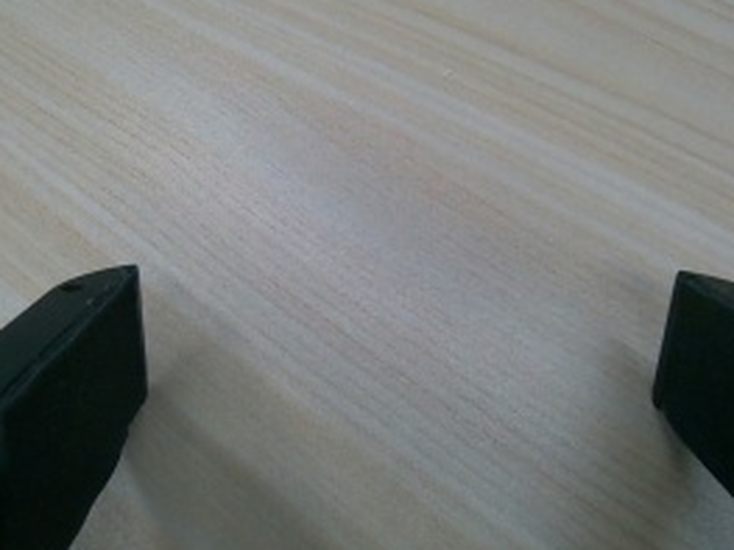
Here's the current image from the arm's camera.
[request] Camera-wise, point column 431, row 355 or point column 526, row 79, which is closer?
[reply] point column 431, row 355
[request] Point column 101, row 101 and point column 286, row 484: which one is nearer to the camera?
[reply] point column 286, row 484
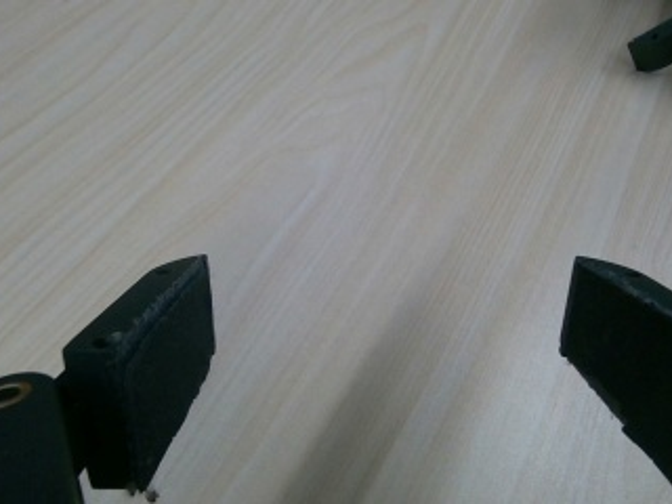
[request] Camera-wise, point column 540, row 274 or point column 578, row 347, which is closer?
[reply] point column 578, row 347
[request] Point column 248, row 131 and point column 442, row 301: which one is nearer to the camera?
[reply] point column 442, row 301
